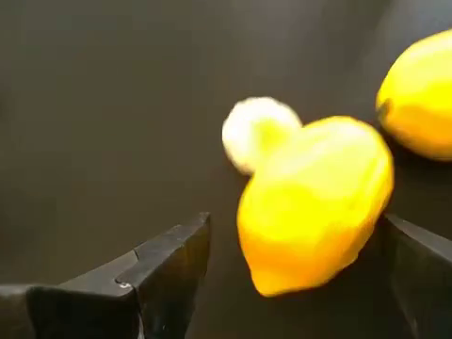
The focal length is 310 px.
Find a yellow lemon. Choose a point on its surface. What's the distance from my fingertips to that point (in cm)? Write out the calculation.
Where the fingertips would meet: at (298, 226), depth ~ 11.0 cm
Yellow lemon: at (316, 193), depth ~ 9.4 cm
Forward = object depth - fingertip depth = 9.4 - 11.0 = -1.6 cm
Right of the fingertips ~ 0.4 cm
Down from the fingertips ~ -1.3 cm
Total distance = sqrt(forward**2 + right**2 + down**2) = sqrt((-1.6)**2 + 0.4**2 + (-1.3)**2) = 2.1 cm
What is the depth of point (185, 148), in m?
0.151
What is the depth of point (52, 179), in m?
0.152
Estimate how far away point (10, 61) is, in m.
0.179
